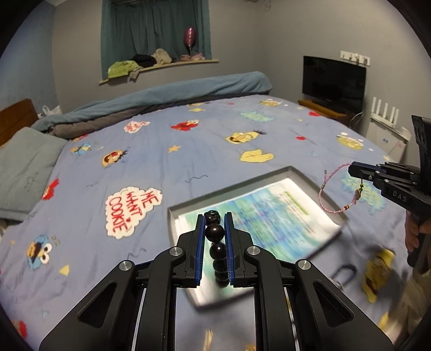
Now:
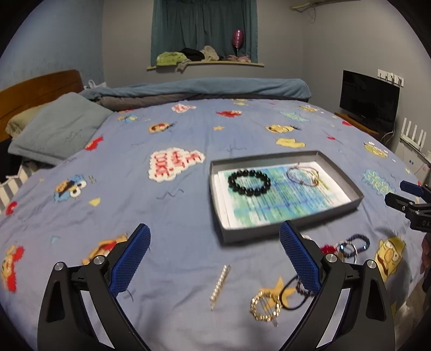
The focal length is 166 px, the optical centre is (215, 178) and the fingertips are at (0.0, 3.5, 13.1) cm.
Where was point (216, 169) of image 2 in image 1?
[175, 213]
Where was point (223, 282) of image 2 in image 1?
[209, 347]
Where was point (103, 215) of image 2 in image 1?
[76, 285]
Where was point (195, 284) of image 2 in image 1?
out of view
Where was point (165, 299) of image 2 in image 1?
out of view
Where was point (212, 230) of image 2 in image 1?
[185, 295]
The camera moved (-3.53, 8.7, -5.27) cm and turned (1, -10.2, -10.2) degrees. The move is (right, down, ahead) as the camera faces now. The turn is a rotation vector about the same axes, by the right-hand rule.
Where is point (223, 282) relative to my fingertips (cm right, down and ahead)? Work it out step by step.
In image 1: (209, 347)
Lens distortion: too large to triangulate
Estimated depth ~ 18.4 cm
Right of the camera ~ 1.1 cm
Down from the camera ~ 13.4 cm
From the fingertips = (right, down, depth) - fingertips = (1.1, 13.4, 18.4) - (0.0, 3.5, 13.1) = (1.1, 9.9, 5.3) cm
Between the fingers? no
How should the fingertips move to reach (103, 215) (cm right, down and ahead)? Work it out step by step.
In image 1: (76, 285)
Lens distortion: too large to triangulate
Estimated depth ~ 27.4 cm
Right of the camera ~ -22.5 cm
Down from the camera ~ 7.4 cm
From the fingertips = (right, down, depth) - fingertips = (-22.5, 7.4, 27.4) - (0.0, 3.5, 13.1) = (-22.5, 3.9, 14.3) cm
Between the fingers? no
